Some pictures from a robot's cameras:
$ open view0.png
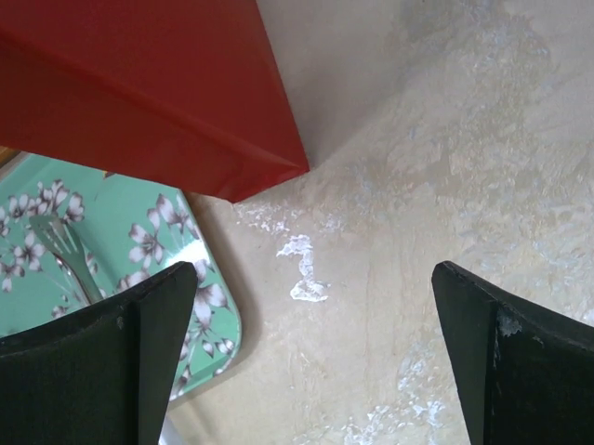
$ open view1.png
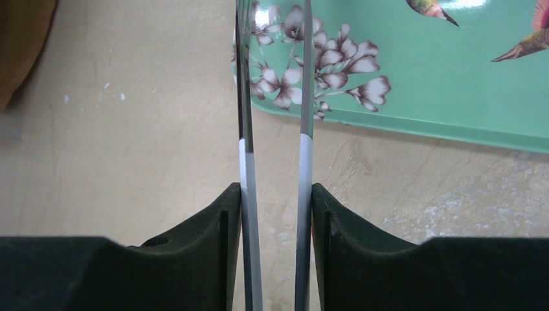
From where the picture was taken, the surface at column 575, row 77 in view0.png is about 26.9 cm away.
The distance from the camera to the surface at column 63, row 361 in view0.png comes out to 7.4 cm.
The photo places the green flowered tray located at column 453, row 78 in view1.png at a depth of 22.1 cm.
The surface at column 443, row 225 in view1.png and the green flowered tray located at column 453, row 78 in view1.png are 12.5 cm apart.
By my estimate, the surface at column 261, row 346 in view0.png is 35.4 cm from the camera.
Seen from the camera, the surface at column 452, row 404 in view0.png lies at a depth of 29.0 cm.
